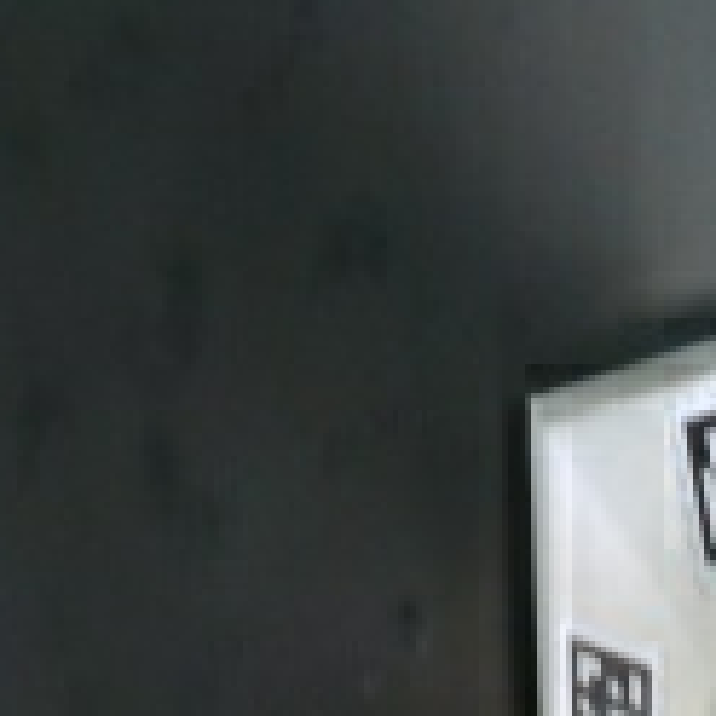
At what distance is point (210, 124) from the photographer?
0.207 metres

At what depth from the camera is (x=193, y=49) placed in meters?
0.203

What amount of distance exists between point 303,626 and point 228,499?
0.095 feet

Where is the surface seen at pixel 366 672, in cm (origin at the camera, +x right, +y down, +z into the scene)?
(0.2, 4.7, 24.3)

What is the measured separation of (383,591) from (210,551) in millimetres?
46

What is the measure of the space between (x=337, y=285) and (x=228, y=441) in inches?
1.37

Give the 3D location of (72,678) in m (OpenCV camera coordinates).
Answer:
(-0.073, 0.046, 0.230)

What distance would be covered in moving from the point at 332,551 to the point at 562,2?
0.307 ft

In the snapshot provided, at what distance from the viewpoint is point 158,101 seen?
0.204 metres

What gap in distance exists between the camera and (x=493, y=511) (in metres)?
0.239

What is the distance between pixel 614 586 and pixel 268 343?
91 mm

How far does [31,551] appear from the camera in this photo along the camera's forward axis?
22.1 cm

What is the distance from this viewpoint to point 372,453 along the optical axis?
0.756ft

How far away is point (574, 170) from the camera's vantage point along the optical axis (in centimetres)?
22.4

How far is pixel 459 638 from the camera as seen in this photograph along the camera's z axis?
0.245 m

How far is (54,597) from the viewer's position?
224mm

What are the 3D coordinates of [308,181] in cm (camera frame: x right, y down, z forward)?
(-1.2, -2.3, 21.4)

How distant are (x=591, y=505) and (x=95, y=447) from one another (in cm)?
12.1
